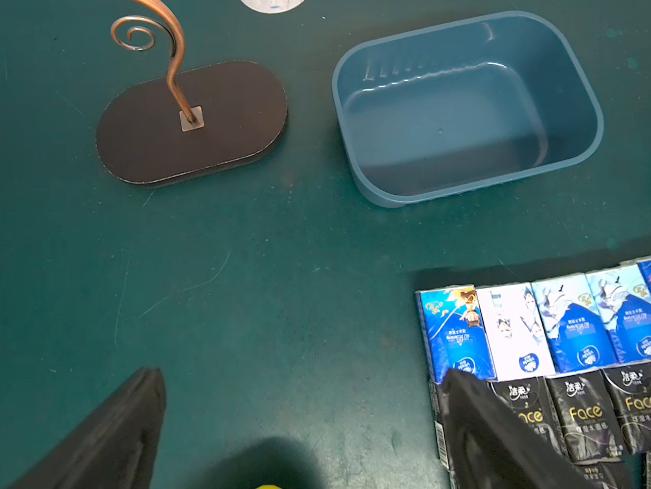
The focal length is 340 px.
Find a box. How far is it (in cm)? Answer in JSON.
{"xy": [508, 305], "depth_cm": 30.5}
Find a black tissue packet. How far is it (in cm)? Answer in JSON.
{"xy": [643, 408], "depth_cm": 28.5}
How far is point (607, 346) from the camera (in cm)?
29.5
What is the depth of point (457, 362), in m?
0.296
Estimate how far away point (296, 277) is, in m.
0.347
